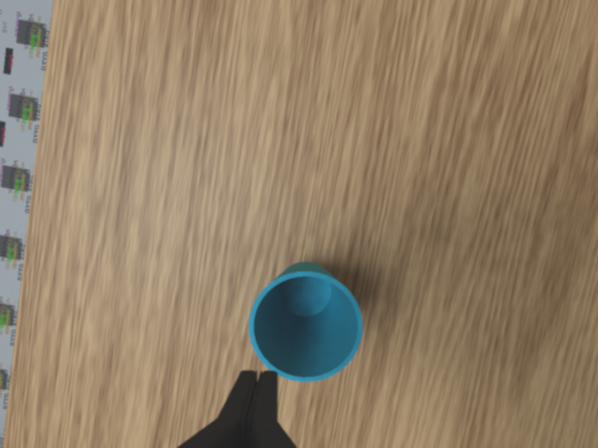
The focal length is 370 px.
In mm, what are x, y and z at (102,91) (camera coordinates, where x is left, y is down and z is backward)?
(157, -106, -293)

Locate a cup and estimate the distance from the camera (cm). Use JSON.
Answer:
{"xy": [306, 324], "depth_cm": 28.9}

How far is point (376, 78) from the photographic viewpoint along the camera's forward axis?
0.947ft

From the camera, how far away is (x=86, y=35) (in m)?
0.289

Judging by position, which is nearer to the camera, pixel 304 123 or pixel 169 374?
pixel 304 123

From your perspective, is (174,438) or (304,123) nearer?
(304,123)

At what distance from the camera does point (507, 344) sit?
306 millimetres

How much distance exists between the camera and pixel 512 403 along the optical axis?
311 mm

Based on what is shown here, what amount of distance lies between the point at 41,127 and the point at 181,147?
0.376 ft

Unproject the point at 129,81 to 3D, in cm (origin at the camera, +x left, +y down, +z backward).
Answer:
(13.5, -11.4, -29.2)

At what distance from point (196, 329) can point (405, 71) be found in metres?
0.270

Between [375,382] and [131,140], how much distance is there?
0.285 metres

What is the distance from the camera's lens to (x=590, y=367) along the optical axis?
1.006 feet

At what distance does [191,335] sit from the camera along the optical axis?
0.310m

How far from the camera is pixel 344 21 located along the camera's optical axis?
0.285 meters

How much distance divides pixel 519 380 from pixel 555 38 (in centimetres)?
27.7

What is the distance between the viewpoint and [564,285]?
30.1 cm
